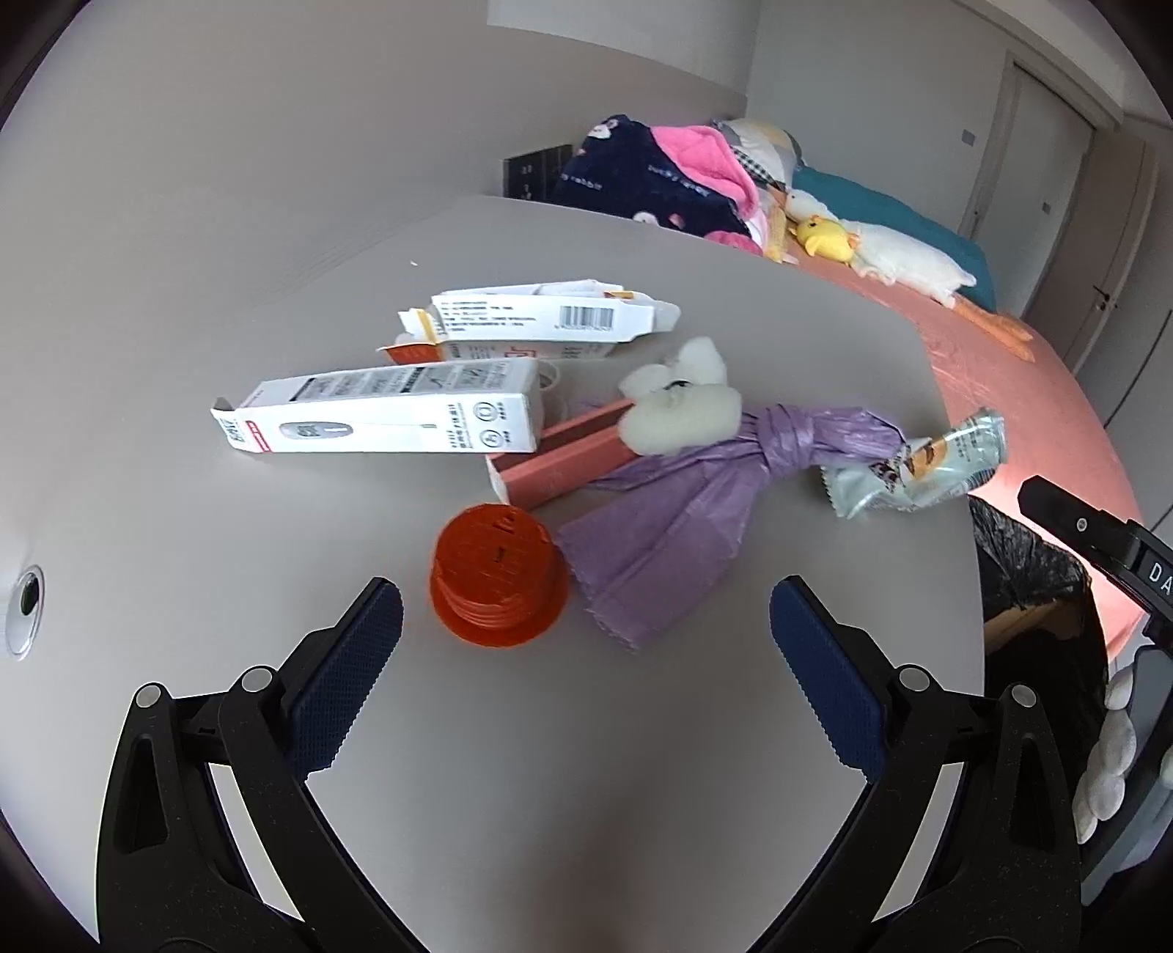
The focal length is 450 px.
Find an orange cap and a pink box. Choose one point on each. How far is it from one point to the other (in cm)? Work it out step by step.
Orange cap: at (499, 576), depth ≈ 12.2 cm
Pink box: at (561, 466), depth ≈ 16.9 cm
Gap in the image plane ≈ 3.4 cm
Depth gap = 16.9 − 12.2 = 4.7 cm
Distance = √(gap in the image plane² + depth gap²) = √(3.4² + 4.7²) = 5.8 cm
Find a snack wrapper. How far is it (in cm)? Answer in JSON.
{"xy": [917, 470], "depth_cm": 19.1}
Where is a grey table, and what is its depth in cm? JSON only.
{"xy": [342, 320], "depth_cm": 26.0}
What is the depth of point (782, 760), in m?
0.117
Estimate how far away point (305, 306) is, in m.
0.275
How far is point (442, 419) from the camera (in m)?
0.158
